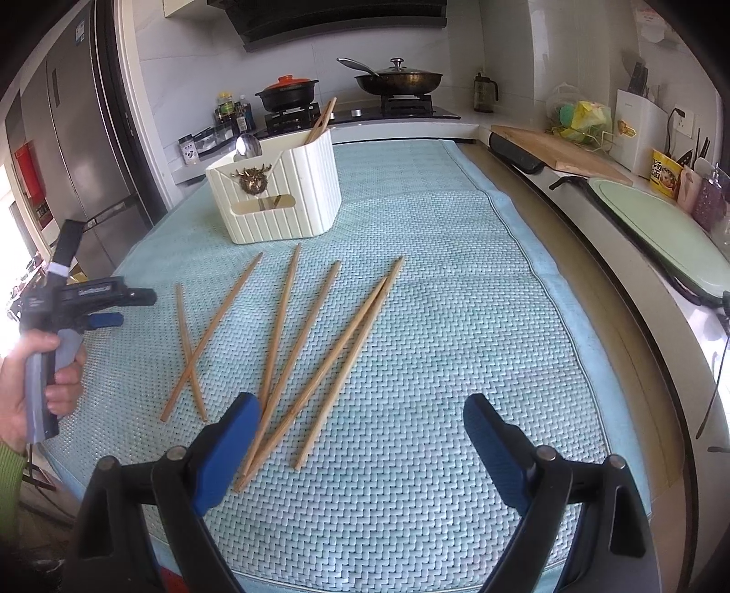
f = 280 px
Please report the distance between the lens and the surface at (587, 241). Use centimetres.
approx. 30.1 cm
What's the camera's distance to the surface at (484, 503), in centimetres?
approx. 13.6 cm
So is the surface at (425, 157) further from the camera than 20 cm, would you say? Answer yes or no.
yes
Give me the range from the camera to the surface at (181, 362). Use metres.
approx. 0.245 m
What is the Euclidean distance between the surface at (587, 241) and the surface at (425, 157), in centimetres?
approx. 41.5 cm
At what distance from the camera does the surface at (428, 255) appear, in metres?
approx. 0.312 m
